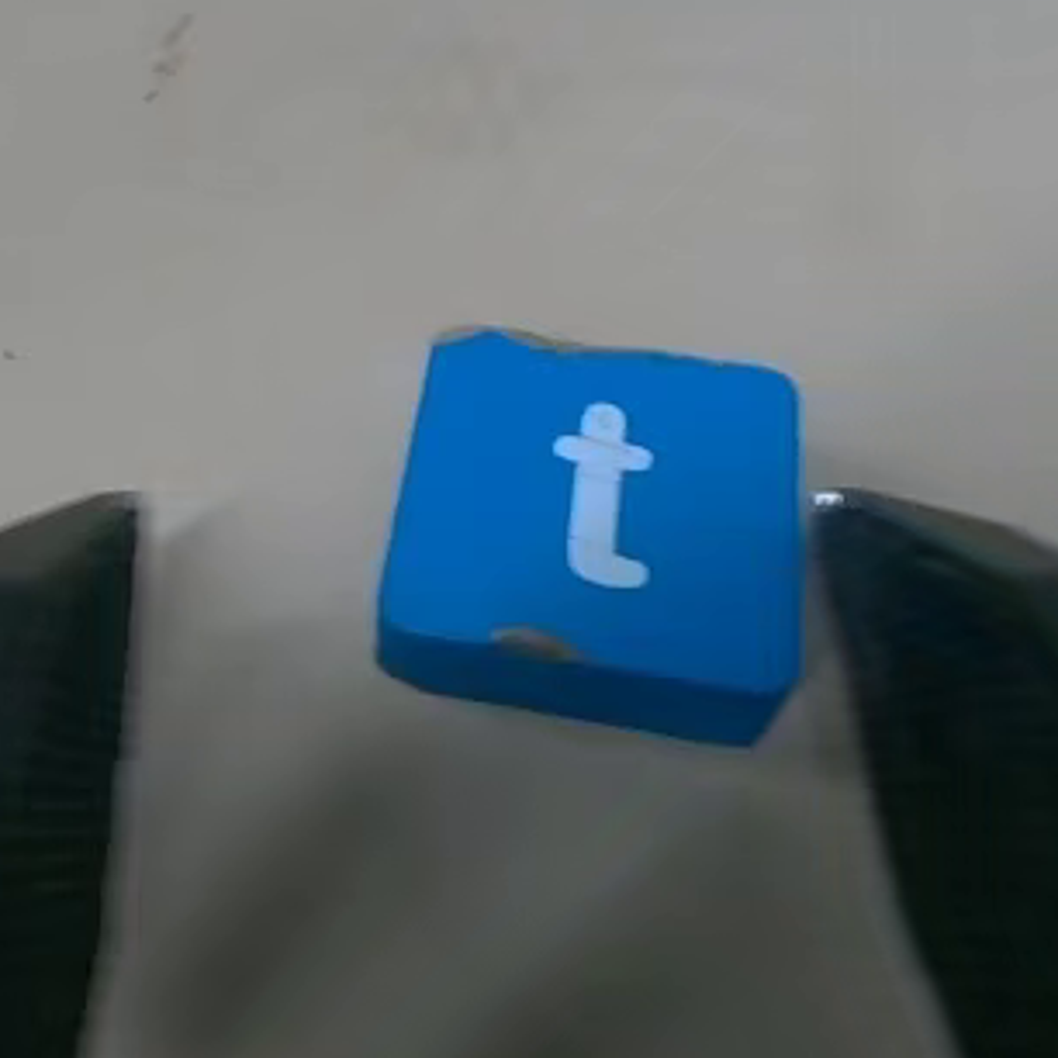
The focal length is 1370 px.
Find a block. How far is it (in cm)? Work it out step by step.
Pixel: (596, 520)
Edges: (399, 498), (801, 565)
Span in the image = sqrt((801 - 399)^2 + (565 - 498)^2) = 408 px
Actual span ≈ 3.1 cm
Depth = focal length * actual span / span in the image = 1370 * 3.1 / 408 = 10.4 cm
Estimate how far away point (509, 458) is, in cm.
11.0
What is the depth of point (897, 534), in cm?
9.3
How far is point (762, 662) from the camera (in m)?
0.099
